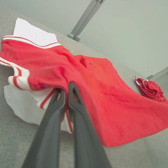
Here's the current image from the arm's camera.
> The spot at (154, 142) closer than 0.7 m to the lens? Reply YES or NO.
YES
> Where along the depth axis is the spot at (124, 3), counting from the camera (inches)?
26.9 in
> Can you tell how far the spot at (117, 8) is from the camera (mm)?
699 mm
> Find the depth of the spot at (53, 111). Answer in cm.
7.3 cm
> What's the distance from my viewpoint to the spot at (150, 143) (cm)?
38.3 cm
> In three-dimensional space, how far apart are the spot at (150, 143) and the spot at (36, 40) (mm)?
424 mm
